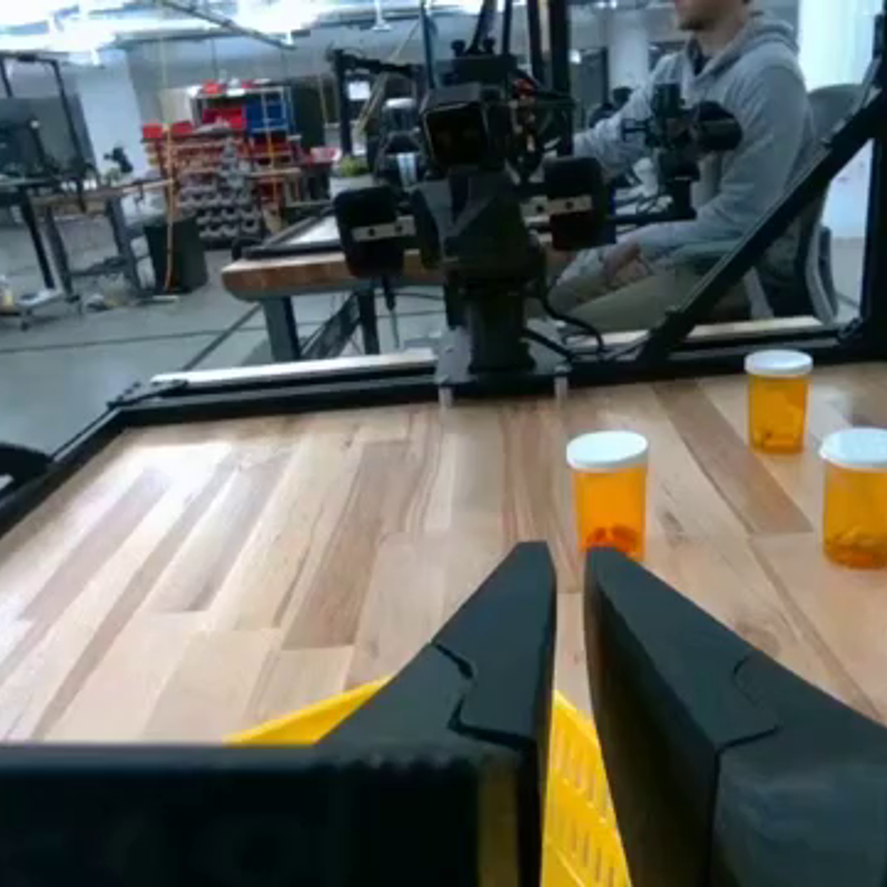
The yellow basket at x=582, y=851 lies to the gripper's right.
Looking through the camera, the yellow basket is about 25.6 cm away.
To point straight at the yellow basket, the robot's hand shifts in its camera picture down.
